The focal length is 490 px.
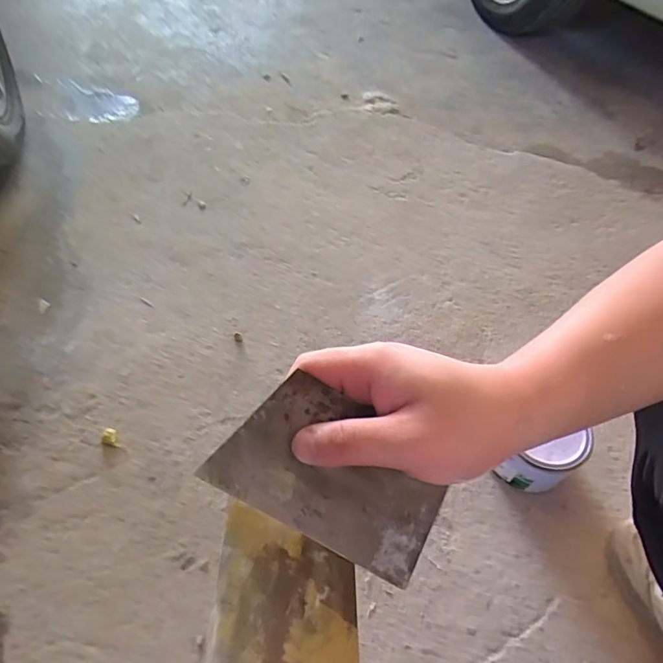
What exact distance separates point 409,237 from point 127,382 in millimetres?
633

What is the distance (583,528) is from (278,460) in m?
0.62

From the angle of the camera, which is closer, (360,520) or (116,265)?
(360,520)

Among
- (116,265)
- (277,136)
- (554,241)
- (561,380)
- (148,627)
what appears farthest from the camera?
(277,136)

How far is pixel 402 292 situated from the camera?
3.125ft

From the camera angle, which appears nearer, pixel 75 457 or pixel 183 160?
pixel 75 457

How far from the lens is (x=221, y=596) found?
0.712ft

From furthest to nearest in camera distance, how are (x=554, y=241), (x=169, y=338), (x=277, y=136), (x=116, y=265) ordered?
1. (x=277, y=136)
2. (x=554, y=241)
3. (x=116, y=265)
4. (x=169, y=338)

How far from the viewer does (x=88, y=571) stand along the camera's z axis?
63.5 cm

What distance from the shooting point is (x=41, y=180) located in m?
1.10

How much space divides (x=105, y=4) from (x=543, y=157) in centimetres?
152.3

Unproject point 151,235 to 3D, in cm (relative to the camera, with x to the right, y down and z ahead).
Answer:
(-37.1, -19.6, 100.2)

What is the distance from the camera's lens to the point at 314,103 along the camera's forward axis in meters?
1.39

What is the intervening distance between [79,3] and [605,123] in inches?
69.44

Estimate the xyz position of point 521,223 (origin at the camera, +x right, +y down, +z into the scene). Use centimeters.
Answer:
(43.7, -24.9, 112.0)

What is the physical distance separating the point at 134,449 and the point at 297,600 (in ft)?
1.87

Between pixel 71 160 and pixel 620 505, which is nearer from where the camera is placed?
pixel 620 505

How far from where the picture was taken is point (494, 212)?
44.86 inches

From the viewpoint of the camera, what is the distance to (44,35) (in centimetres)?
154.2

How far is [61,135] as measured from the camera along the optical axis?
3.924 feet

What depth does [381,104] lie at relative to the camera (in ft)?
4.53

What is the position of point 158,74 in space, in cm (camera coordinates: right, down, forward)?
(-51.0, -75.9, 144.0)

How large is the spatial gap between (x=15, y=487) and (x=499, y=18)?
1.85m
